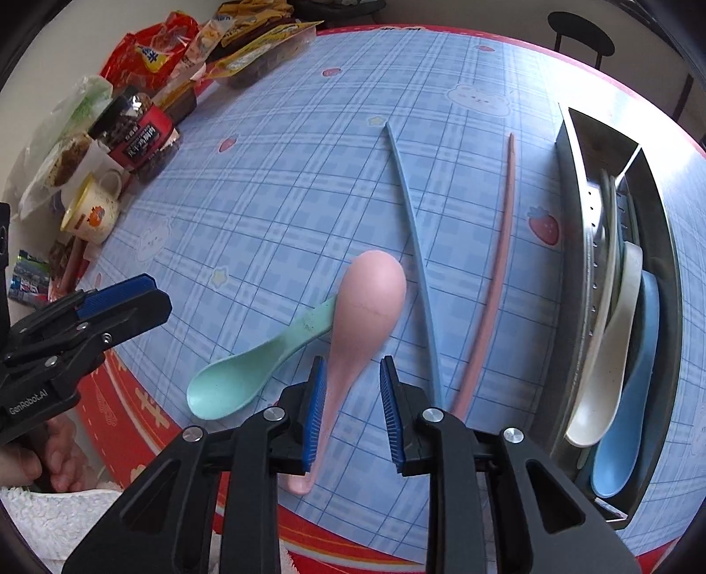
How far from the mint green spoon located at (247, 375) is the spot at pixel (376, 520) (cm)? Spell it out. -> twelve centimetres
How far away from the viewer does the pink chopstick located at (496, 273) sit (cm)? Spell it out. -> fourteen centimetres
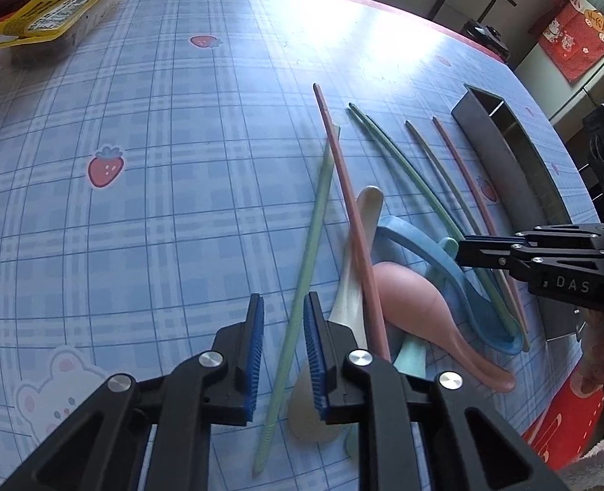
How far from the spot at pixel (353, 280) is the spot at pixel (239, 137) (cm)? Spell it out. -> twelve centimetres
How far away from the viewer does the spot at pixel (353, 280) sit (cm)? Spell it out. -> sixteen centimetres
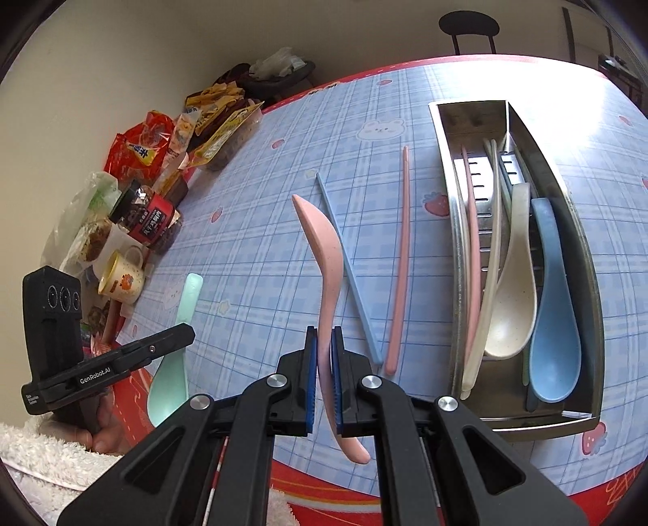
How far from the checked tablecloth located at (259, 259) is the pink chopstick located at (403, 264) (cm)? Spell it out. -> fifteen centimetres
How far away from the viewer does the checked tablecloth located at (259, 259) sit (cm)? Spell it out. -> twenty-seven centimetres
